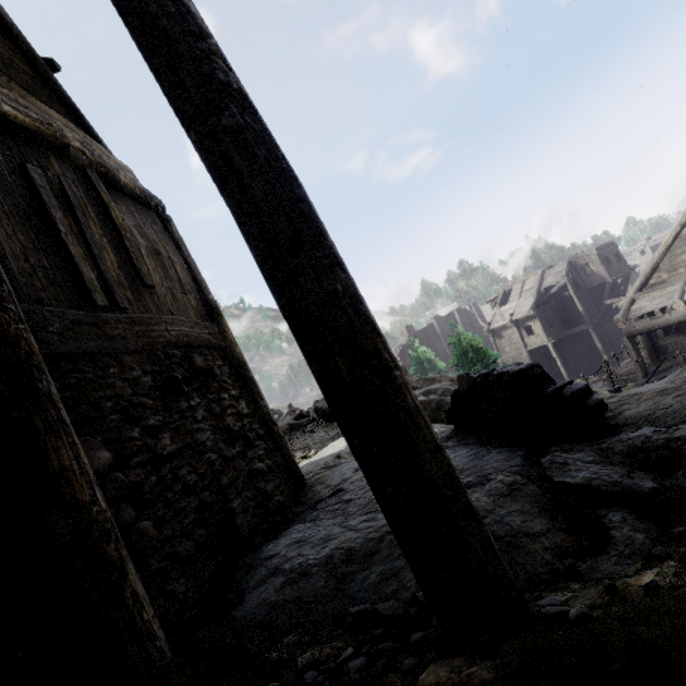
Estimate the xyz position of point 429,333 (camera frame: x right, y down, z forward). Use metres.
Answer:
(10.01, -1.23, 56.28)

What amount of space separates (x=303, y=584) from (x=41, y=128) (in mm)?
5151

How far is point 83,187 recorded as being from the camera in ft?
17.7

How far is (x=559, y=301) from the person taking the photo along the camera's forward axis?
4349cm

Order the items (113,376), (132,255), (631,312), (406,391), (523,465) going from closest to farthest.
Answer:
1. (406,391)
2. (113,376)
3. (523,465)
4. (132,255)
5. (631,312)

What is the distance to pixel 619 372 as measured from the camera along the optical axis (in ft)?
75.3

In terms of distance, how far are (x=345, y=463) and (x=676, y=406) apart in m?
5.08

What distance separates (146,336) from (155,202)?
3219 mm

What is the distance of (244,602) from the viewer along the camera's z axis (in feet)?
12.7

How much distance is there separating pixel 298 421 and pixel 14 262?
15.3 metres

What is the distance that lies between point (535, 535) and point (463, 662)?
1.42 meters

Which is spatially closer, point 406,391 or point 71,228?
point 406,391

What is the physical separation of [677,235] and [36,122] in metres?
23.4

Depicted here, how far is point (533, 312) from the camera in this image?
40950 mm

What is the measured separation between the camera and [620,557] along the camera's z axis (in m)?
2.71

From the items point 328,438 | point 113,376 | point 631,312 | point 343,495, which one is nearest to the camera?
point 113,376

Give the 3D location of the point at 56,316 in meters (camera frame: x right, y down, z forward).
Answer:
(-2.32, -0.22, 3.84)

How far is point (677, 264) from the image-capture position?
20688mm

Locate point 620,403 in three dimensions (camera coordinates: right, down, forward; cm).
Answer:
(288, 62, 507)

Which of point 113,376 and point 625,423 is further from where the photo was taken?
point 625,423

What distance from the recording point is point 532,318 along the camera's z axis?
41.3m

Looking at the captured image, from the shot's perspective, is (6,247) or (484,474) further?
(484,474)

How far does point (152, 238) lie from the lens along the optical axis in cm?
665
